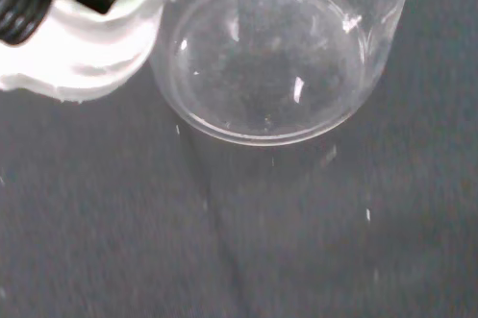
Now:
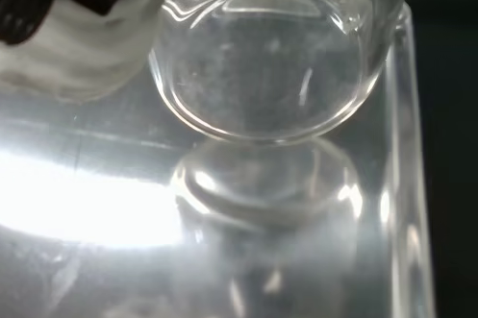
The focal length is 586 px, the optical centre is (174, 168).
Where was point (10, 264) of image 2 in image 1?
out of view
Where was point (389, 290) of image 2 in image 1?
out of view
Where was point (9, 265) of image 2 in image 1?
out of view
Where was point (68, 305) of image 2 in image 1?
out of view
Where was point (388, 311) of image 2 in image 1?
out of view
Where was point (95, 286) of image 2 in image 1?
out of view
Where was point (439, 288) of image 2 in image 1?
out of view
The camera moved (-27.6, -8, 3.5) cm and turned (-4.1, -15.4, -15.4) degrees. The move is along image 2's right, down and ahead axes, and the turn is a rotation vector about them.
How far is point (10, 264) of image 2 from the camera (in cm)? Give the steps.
Match in image 1: out of view, so can't triangulate
Depth by eye ≈ 23.7 cm
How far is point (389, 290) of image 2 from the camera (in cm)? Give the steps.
Match in image 1: out of view, so can't triangulate
Depth by eye ≈ 21.9 cm
